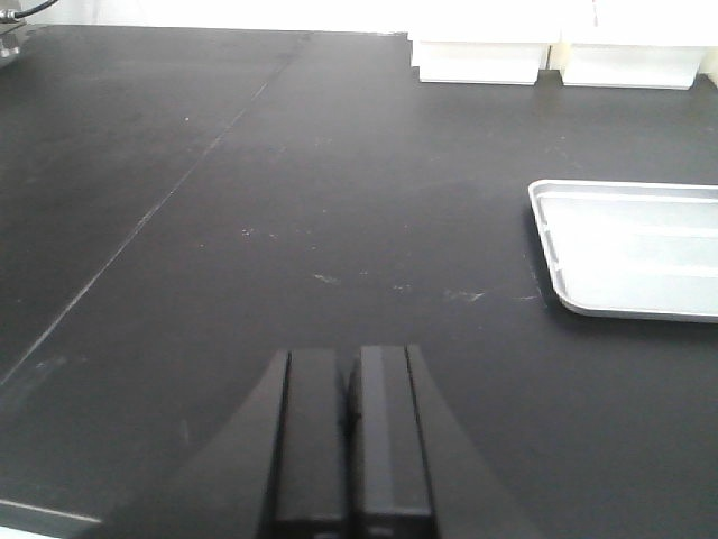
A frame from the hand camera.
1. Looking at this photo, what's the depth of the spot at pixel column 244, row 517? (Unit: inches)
2.6
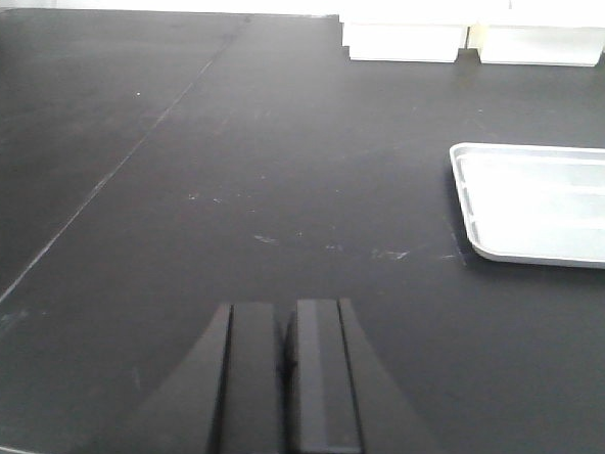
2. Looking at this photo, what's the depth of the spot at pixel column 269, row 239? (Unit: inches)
14.4
